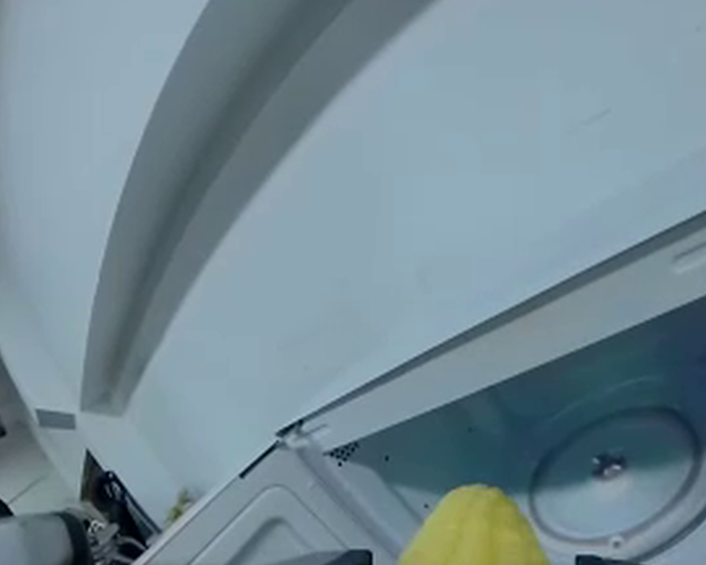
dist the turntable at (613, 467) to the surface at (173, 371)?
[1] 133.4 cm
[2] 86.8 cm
[1]
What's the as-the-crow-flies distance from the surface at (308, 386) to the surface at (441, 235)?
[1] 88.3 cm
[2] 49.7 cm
[2]
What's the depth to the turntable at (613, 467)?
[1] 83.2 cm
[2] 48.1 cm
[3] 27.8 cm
[3]
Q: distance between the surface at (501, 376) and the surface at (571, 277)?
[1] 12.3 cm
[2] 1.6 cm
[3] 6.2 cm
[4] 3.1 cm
[3]
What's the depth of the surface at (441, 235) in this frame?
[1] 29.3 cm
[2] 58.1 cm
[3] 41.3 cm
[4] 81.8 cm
[2]
